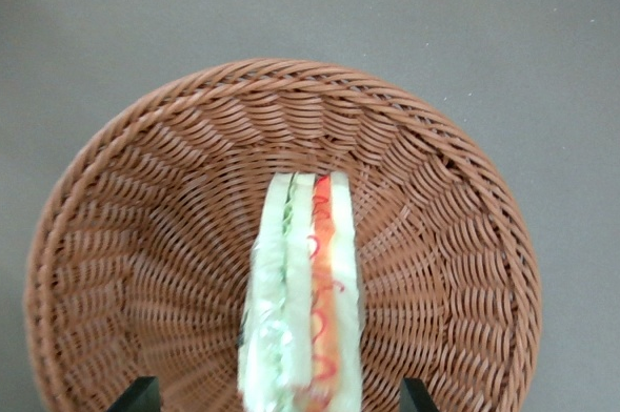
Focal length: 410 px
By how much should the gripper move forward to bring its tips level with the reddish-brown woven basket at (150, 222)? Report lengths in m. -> 0.117 meters
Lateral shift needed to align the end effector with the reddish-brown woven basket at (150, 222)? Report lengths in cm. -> Left: 9.5 centimeters
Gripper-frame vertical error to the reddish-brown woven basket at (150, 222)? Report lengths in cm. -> Up: 5.5 centimeters
